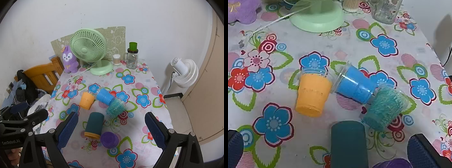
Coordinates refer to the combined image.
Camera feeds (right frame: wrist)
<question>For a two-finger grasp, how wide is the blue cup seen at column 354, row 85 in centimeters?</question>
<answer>approx. 7.6 cm</answer>
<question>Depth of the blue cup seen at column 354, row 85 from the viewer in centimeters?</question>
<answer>approx. 39.8 cm</answer>
